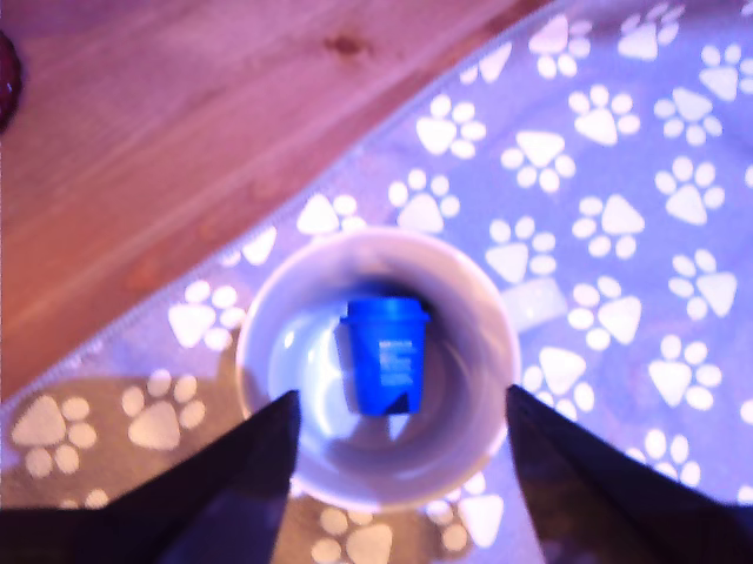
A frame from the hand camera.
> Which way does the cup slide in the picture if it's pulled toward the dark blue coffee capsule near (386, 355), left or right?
right
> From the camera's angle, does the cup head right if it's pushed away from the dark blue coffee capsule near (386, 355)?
no
